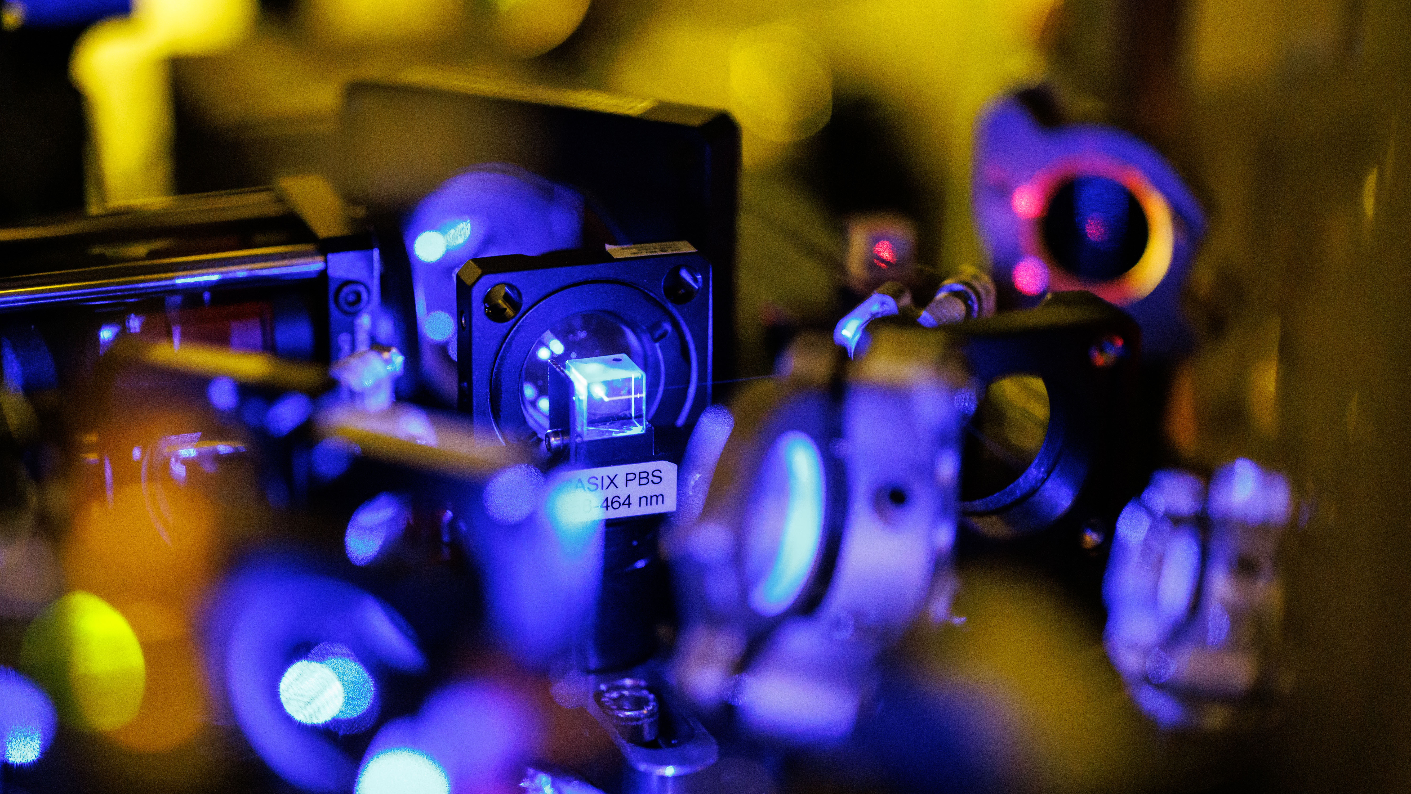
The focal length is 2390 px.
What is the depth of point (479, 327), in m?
0.354
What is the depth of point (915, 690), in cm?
37.3
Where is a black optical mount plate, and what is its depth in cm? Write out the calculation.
Position in the image: (575, 291)
Opposite edges: (459, 336), (712, 316)
Span in the image = √((712 − 459)² + (336 − 316)²) = 254 px
True span ≈ 3.8 cm
Distance from the camera = focal length × true span ÷ span in the image = 2390 × 3.8 ÷ 254 = 35.8 cm
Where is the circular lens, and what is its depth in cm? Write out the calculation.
Position in the image: (785, 523)
Opposite edges: (769, 614), (800, 431)
Span in the image = √((800 − 769)² + (614 − 431)²) = 186 px
True span ≈ 2.6 cm
Distance from the camera = focal length × true span ÷ span in the image = 2390 × 2.6 ÷ 186 = 33.4 cm
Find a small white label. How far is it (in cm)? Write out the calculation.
Position in the image: (614, 492)
Opposite edges: (550, 497), (674, 484)
Span in the image = √((674 − 550)² + (497 − 484)²) = 125 px
True span ≈ 1.9 cm
Distance from the camera = focal length × true span ÷ span in the image = 2390 × 1.9 ÷ 125 = 36.3 cm
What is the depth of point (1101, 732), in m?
0.364
